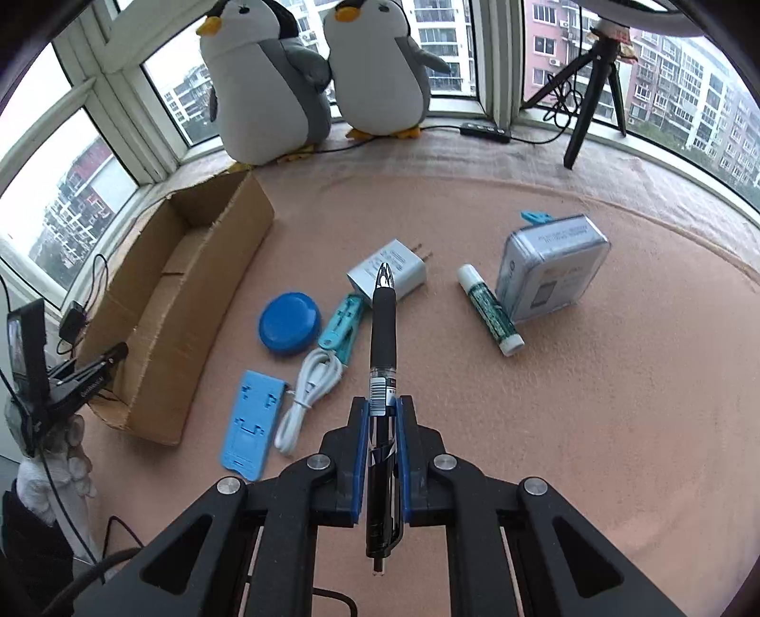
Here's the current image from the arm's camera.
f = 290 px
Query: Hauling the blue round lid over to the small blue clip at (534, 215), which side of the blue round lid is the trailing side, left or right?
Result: left
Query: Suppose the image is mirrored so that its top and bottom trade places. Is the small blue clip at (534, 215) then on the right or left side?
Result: right
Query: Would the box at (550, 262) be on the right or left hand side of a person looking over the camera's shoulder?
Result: right
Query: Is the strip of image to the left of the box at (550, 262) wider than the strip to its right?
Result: yes
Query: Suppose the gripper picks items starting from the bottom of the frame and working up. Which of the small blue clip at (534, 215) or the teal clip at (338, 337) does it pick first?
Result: the teal clip
